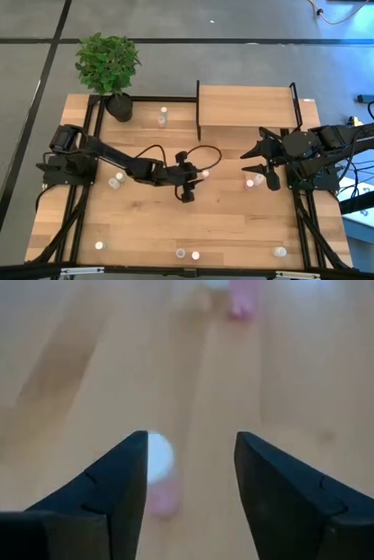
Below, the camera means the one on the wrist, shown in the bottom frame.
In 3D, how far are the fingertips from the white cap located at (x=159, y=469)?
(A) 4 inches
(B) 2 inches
B
